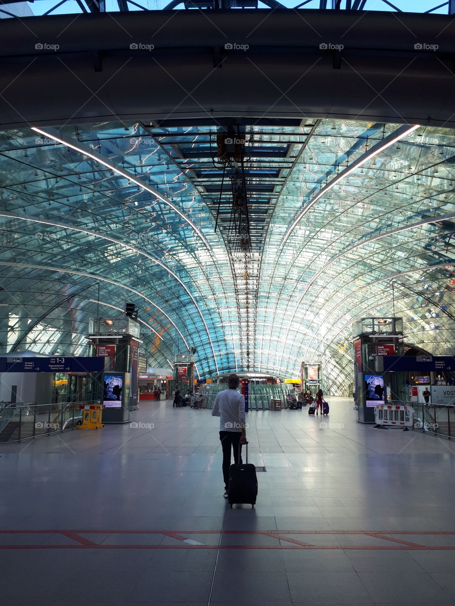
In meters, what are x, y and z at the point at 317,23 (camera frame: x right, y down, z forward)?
(0.99, -3.07, 5.41)

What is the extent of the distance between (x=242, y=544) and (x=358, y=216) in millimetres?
35212

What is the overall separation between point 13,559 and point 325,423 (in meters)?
21.0

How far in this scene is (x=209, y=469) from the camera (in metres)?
10.6

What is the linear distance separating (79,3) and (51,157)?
1783cm

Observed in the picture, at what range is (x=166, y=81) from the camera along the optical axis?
5781 mm

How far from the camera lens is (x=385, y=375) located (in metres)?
25.9

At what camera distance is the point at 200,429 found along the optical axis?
808 inches

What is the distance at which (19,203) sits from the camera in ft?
97.1

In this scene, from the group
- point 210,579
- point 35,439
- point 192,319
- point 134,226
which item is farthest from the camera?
point 192,319

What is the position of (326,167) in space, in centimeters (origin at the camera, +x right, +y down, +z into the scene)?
(560, -763, 2780)

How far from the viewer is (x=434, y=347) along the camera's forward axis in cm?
5781

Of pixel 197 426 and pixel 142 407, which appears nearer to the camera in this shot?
pixel 197 426

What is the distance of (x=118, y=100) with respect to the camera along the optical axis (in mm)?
5930

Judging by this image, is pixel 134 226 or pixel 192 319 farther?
pixel 192 319

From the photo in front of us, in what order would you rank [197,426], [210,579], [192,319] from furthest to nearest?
[192,319] → [197,426] → [210,579]

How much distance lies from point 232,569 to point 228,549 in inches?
23.6

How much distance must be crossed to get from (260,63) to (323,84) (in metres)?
0.78

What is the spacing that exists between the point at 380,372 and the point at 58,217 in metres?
23.0

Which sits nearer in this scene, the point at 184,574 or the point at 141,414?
the point at 184,574

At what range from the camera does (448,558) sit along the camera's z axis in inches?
203

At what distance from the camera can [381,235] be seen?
4003 centimetres

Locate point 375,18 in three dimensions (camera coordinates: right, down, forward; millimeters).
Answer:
(1611, -3111, 5379)
